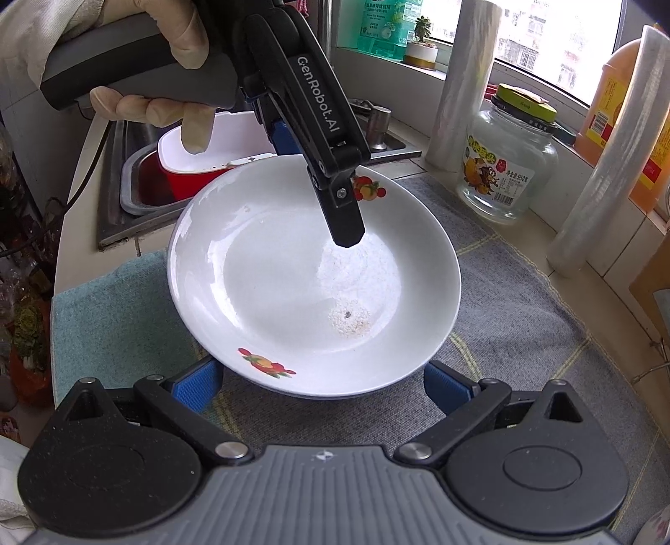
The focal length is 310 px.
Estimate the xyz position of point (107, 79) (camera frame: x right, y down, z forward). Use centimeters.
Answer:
(-11.8, -11.4, 10.9)

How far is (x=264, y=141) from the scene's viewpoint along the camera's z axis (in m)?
0.475

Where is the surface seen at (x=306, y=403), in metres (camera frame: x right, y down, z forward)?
(-0.011, 0.069, 0.177)

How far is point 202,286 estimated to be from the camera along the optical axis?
154 millimetres

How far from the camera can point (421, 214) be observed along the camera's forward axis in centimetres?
19.8

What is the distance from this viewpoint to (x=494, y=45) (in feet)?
0.802

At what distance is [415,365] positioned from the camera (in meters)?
0.136

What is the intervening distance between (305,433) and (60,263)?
297 mm

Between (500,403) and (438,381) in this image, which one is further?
(438,381)

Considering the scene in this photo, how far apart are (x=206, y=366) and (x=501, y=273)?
270 mm

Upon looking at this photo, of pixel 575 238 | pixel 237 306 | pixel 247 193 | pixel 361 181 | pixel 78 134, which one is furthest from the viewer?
pixel 78 134

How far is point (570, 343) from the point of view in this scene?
21.6cm

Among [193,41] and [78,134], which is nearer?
[193,41]

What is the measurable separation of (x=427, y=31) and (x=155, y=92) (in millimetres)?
526

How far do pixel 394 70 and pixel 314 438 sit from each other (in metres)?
0.582

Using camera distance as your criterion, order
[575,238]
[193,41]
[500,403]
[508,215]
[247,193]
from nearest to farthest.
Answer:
[500,403], [193,41], [247,193], [575,238], [508,215]

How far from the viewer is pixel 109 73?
0.351 feet

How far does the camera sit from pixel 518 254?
28.3 cm

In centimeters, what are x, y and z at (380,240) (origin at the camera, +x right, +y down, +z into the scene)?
(3.9, -3.3, 21.2)

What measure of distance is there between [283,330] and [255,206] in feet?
0.277

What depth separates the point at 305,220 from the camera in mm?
203

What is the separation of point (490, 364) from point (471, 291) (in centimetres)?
6.9
